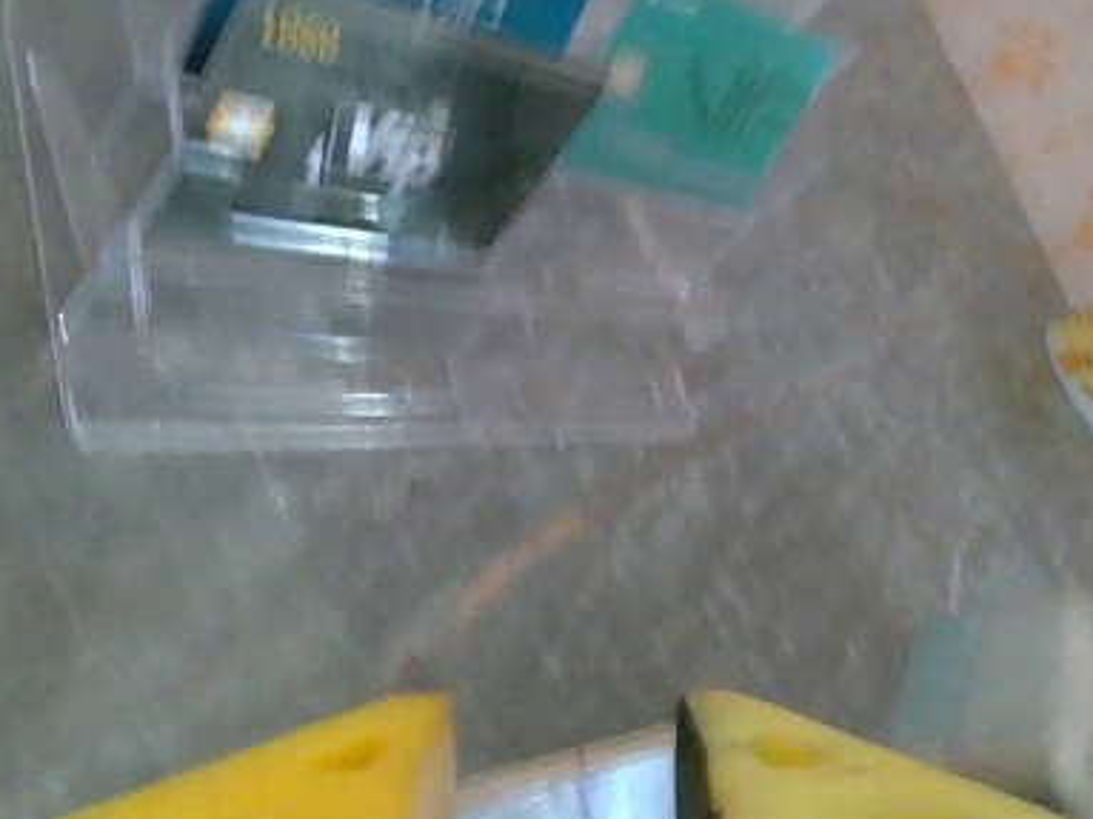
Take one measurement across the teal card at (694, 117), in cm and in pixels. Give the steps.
Real size ≈ 5.3 cm
Opposite edges: (661, 190), (747, 3)
Apparent size = √((747 − 661)² + (190 − 3)²) = 206 px
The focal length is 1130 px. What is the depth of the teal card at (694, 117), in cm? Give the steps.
Depth = focal length × real size ÷ apparent size = 1130 × 5.3 ÷ 206 = 29.1 cm
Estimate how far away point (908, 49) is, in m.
0.71
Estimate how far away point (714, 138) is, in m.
0.30
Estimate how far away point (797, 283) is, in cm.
45.1
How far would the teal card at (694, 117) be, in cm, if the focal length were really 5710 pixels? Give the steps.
Depth = focal length × real size ÷ apparent size = 5710 × 5.3 ÷ 206 = 146.9 cm
